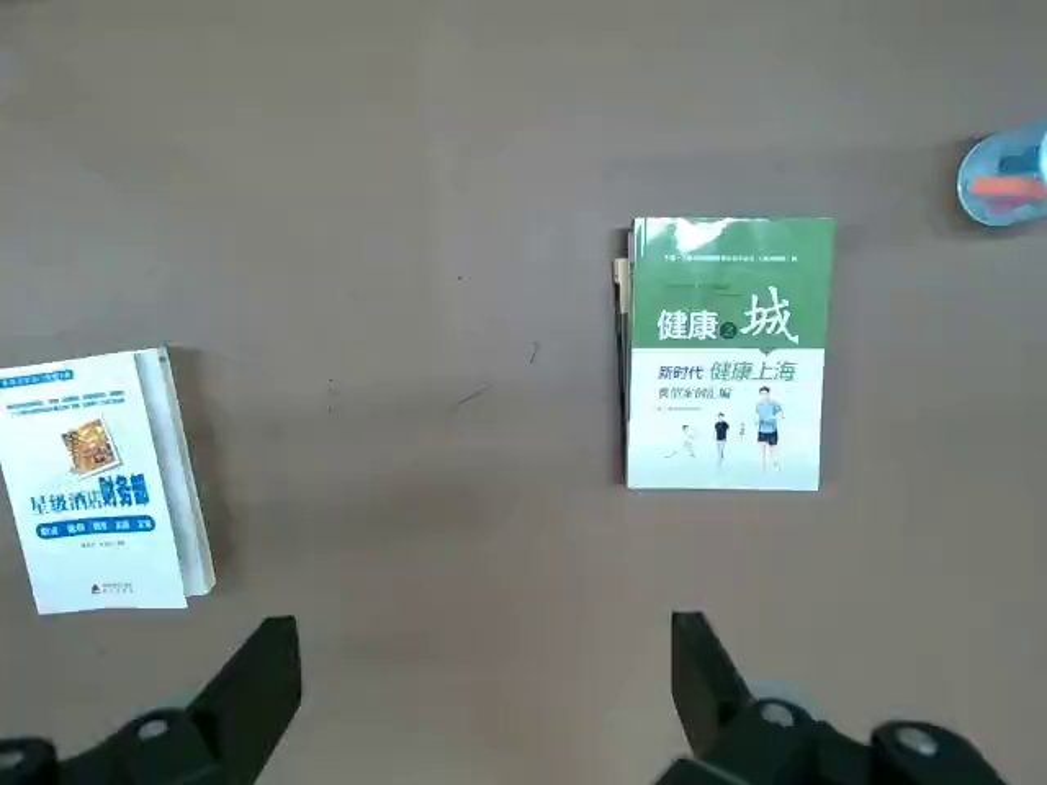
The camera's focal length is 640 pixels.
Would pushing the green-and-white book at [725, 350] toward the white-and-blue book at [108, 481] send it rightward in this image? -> No
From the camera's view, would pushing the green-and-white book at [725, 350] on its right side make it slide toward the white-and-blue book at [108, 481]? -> Yes
